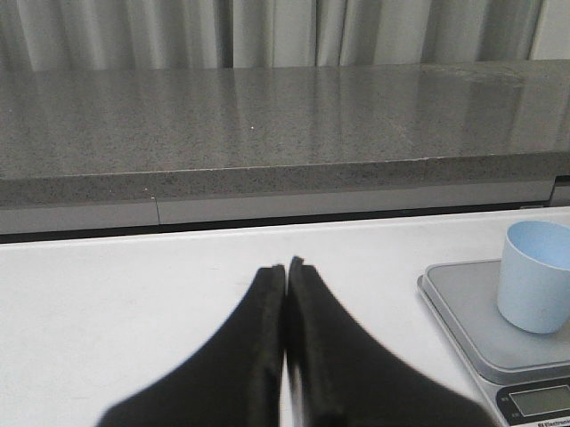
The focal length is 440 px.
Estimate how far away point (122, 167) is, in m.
0.576
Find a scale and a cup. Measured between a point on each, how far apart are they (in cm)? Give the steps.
Scale: pixel (519, 368), depth ≈ 36.9 cm
Cup: pixel (533, 298), depth ≈ 37.7 cm
Gap across the image ≈ 5.9 cm
Depth gap = 37.7 − 36.9 = 0.8 cm
Total distance = √(gap across the image² + depth gap²) = √(5.9² + 0.8²) = 6.0 cm
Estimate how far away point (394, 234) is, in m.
0.610
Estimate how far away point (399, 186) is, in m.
0.627
